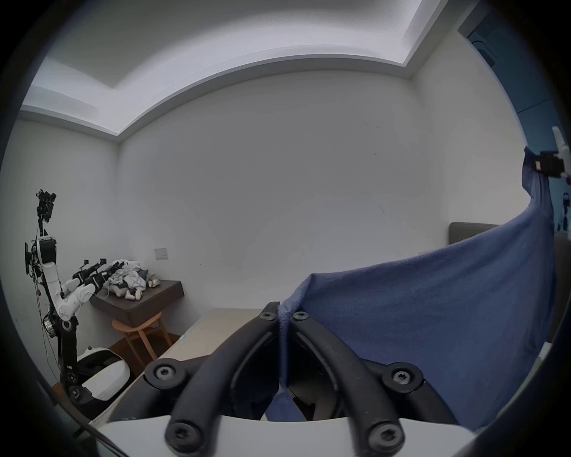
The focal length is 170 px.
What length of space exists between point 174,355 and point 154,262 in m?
0.95

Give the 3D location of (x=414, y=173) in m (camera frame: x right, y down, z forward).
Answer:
(0.936, -0.408, 0.959)

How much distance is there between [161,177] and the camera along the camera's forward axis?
1172 mm

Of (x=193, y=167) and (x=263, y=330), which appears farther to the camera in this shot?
(x=193, y=167)

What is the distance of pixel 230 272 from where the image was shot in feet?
3.81

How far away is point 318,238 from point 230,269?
2.149 ft

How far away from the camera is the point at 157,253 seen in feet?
4.05

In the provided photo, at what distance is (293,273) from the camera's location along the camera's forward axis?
1110 mm

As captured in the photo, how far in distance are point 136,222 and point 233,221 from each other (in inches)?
43.92

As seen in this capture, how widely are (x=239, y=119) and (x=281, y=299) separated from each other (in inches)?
53.24

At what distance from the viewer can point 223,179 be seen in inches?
43.79

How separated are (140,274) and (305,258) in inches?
52.98

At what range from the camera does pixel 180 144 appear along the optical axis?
1131 millimetres

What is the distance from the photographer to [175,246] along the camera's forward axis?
120.2cm

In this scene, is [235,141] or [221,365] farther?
[235,141]

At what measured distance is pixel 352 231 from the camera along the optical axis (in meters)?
1.05

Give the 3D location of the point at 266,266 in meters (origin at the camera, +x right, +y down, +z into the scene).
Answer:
(-0.128, 0.252, 1.126)

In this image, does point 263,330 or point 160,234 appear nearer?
point 263,330

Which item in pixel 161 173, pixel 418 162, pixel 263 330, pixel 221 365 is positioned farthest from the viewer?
pixel 161 173

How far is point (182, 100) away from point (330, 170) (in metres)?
1.46

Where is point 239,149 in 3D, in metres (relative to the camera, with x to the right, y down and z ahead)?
(-0.327, -0.562, 1.084)

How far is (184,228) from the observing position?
117.7cm

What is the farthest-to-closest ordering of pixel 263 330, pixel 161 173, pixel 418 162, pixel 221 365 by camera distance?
pixel 161 173 → pixel 418 162 → pixel 263 330 → pixel 221 365
